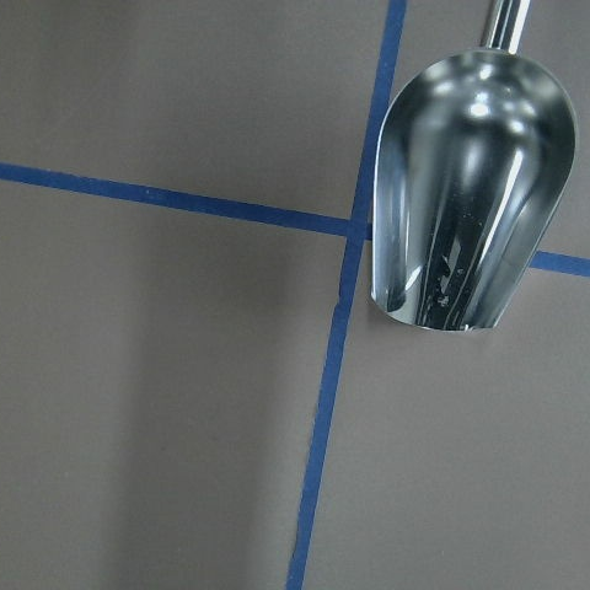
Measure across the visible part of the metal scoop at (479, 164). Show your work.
Real span ≈ 10.3 cm
Edge pixels: (376, 151), (568, 176)
Span in pixels = √((568 − 376)² + (176 − 151)²) = 194 px
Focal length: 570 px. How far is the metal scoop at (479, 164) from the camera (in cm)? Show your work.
Depth = focal length × real span ÷ span in pixels = 570 × 10.3 ÷ 194 = 30.3 cm
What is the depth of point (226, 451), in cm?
34.9
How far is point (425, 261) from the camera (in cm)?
31.3
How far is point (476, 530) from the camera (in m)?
0.342
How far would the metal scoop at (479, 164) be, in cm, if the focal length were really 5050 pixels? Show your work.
Depth = focal length × real span ÷ span in pixels = 5050 × 10.3 ÷ 194 = 268.1 cm
